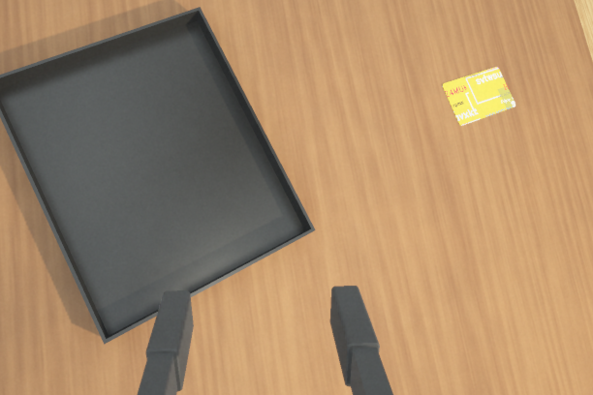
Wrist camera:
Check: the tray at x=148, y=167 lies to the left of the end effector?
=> yes
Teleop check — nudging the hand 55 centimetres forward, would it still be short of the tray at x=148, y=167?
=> no
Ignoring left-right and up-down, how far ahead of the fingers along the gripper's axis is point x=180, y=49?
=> I'd say 33.0 centimetres.
